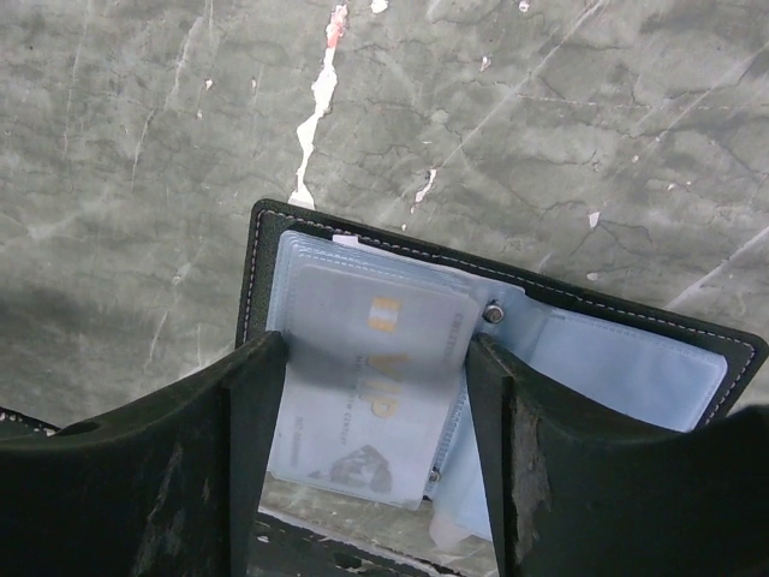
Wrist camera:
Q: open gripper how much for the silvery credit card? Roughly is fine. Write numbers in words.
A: six centimetres
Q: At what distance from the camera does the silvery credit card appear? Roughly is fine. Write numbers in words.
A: fifteen centimetres
